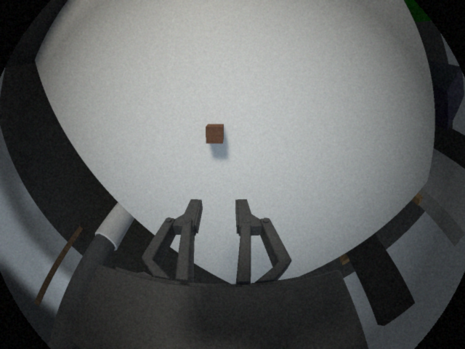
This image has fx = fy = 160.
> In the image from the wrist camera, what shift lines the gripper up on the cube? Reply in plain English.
The gripper is lined up with the cube once it moves 0.009m to the left and 0.041m up.
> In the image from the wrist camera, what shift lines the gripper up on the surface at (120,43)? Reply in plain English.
The gripper is lined up with the surface at (120,43) once it moves 0.168m to the left and 0.210m up.
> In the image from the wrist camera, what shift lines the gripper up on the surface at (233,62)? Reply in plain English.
The gripper is lined up with the surface at (233,62) once it moves 0.017m to the right and 0.141m up.
